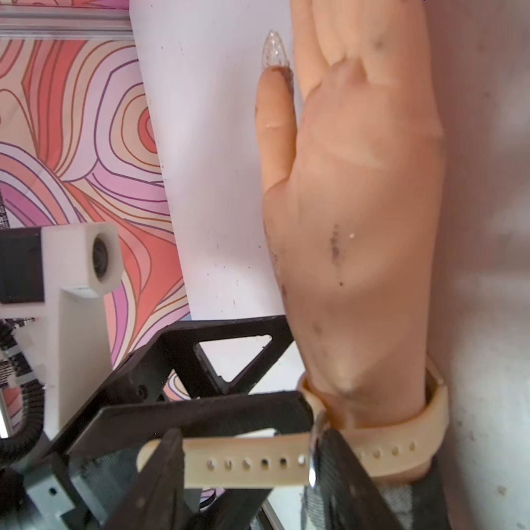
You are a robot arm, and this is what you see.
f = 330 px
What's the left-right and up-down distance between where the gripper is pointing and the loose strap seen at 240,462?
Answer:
6 millimeters left, 12 millimeters down
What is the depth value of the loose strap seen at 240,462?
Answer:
Roughly 104 millimeters
